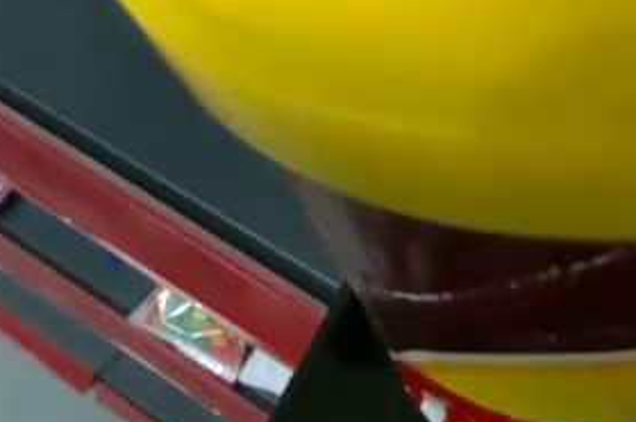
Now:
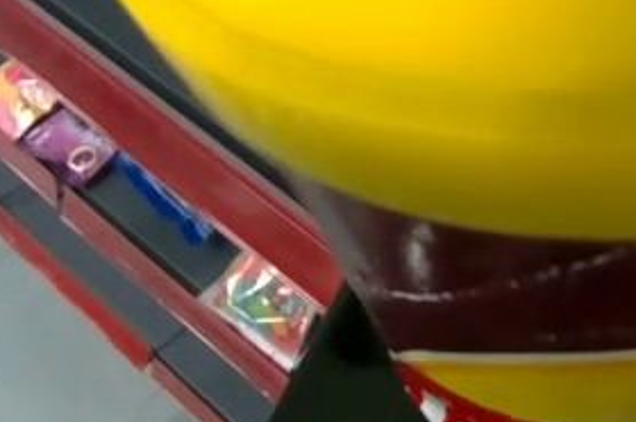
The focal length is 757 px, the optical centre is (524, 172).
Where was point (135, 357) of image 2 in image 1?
[75, 381]
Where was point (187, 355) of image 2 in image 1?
[128, 376]
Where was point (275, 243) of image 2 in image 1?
[186, 271]
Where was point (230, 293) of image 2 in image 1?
[162, 310]
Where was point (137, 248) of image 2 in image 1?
[58, 273]
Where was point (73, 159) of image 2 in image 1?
out of view
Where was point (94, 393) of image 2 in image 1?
out of view
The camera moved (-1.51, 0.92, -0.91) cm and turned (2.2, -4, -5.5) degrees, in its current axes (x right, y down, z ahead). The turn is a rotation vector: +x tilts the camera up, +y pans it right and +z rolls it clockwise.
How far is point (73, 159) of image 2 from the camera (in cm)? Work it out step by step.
Same point in image 1: out of view, so can't triangulate
Depth ≈ 83.2 cm
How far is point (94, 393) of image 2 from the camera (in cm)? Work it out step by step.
Same point in image 1: out of view, so can't triangulate
Depth ≈ 111.8 cm
